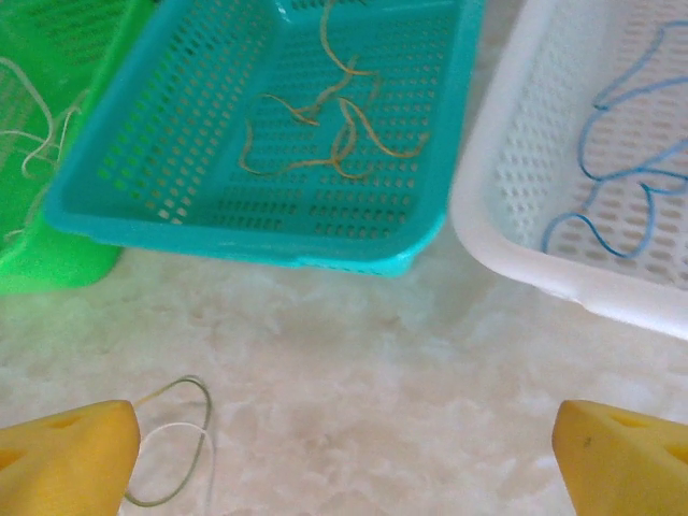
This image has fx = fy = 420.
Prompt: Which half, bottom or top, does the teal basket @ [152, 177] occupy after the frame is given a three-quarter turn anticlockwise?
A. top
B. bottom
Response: A

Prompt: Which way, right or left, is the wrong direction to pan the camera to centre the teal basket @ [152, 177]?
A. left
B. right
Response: B

